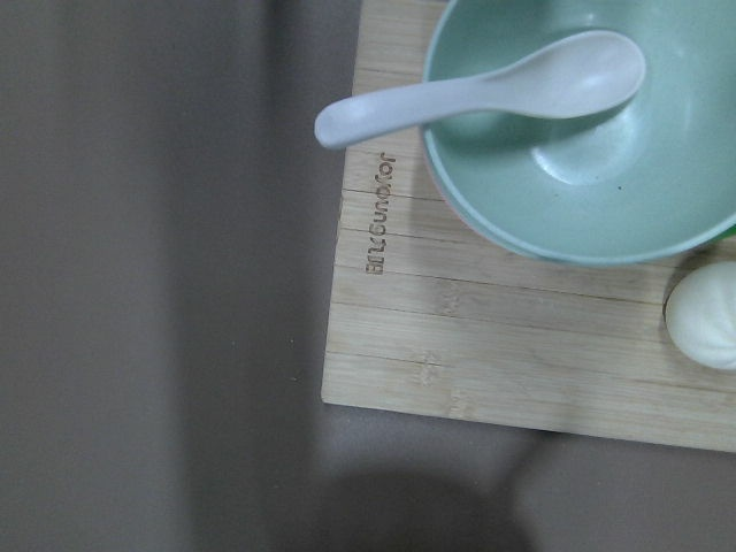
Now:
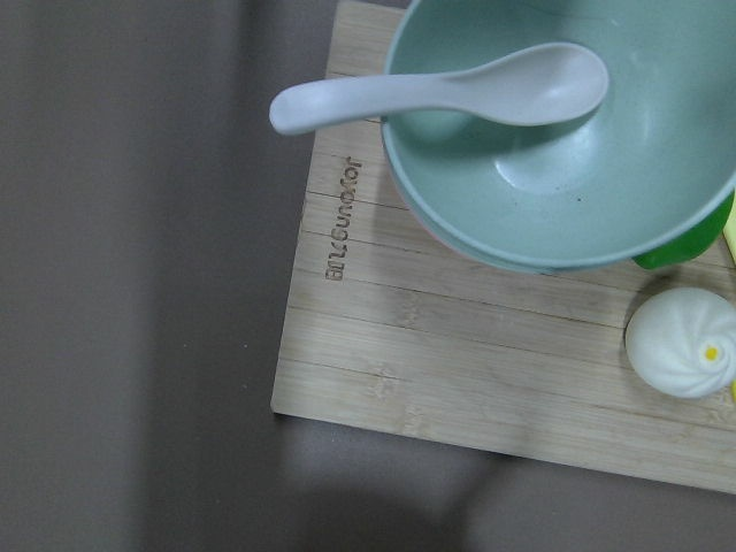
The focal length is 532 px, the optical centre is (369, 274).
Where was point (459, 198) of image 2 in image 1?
[500, 194]
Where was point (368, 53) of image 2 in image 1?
[396, 46]
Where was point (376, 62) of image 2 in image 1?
[405, 56]
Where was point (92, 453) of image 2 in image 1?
[156, 449]
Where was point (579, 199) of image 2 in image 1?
[619, 187]
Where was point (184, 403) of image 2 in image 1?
[238, 398]
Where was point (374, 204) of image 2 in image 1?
[410, 197]
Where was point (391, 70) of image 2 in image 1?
[429, 76]
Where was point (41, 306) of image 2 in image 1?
[96, 314]
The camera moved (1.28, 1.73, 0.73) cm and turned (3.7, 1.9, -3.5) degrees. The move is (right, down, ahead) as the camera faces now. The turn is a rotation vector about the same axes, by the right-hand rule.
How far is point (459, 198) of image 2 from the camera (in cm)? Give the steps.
In image 1: (500, 194)
Lens distortion: small
With the camera's turn undone = (500, 194) rotated by (-3.7, -1.9, 3.5) degrees = (484, 237)
Disparity in y = 237 − 198 = 39 px
Pixels from centre = 237 − 274 = -37 px
Depth = (focal length × move down − pixels from centre × move ahead) / disparity = (532 × 1.73 − (-37) × 0.73) / 39 = (920.36 − (-27.01)) / 39 = 947.37 / 39 = 24.3 cm
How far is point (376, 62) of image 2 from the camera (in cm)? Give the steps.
In image 1: (405, 56)
Lens distortion: small
With the camera's turn undone = (405, 56) rotated by (-3.7, -1.9, 3.5) degrees = (399, 98)
Disparity in y = 98 − 62 = 36 px
Pixels from centre = 98 − 274 = -176 px
Depth = (focal length × move down − pixels from centre × move ahead) / disparity = (532 × 1.73 − (-176) × 0.73) / 36 = (920.36 − (-128.48)) / 36 = 1048.84 / 36 = 29.1 cm
